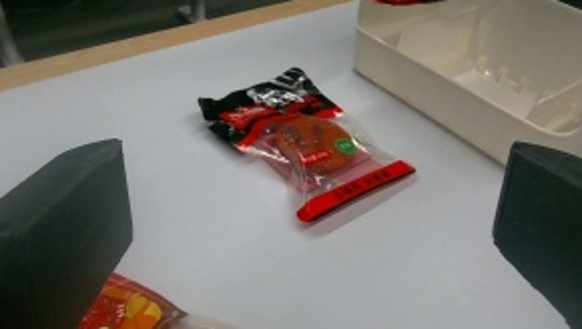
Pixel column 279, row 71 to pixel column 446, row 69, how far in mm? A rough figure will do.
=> 181
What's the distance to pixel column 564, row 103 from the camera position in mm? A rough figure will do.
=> 355
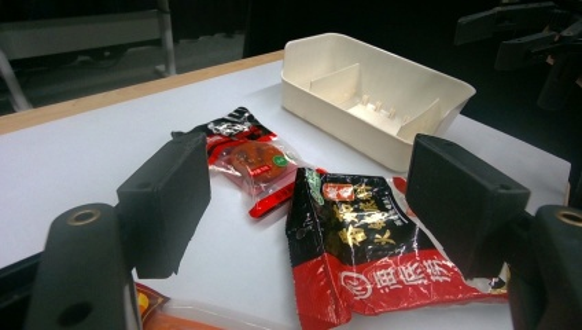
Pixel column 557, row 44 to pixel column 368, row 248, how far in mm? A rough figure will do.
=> 228
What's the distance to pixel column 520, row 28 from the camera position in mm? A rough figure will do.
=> 295
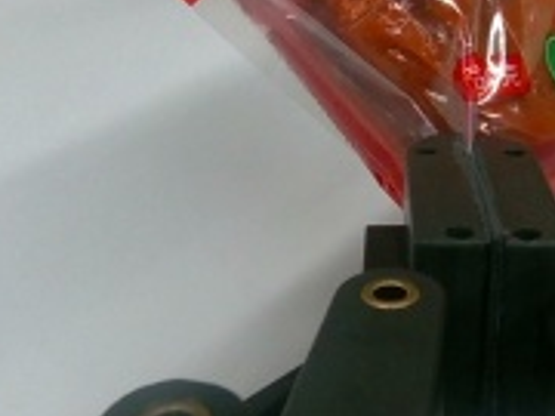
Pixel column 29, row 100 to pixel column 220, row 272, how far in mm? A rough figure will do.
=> 123
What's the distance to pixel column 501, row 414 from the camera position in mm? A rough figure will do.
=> 85
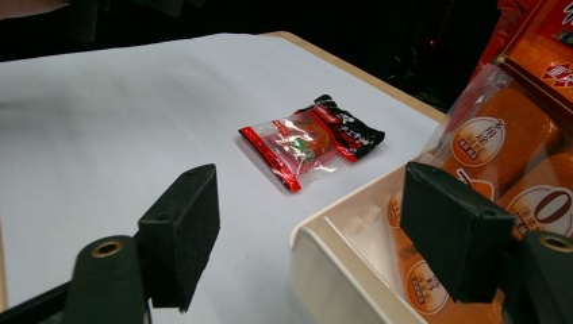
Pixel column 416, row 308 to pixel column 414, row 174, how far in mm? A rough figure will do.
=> 148
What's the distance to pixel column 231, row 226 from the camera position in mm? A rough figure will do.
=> 266
